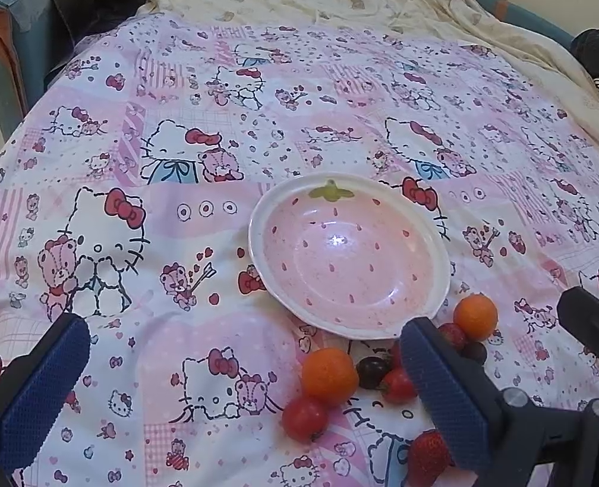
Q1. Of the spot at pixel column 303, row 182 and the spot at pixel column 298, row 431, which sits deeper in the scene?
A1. The spot at pixel column 303, row 182.

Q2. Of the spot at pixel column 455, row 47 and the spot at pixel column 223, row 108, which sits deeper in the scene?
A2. The spot at pixel column 455, row 47.

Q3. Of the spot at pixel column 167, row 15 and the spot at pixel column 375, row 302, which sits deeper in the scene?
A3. The spot at pixel column 167, row 15.

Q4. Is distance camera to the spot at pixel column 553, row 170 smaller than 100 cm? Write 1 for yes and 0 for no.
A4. 1

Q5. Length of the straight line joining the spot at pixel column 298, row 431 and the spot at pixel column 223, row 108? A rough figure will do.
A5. 41 cm.

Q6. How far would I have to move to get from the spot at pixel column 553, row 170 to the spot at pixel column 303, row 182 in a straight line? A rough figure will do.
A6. 46 cm.

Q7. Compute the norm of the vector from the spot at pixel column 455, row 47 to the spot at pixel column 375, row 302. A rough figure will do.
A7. 92 cm.

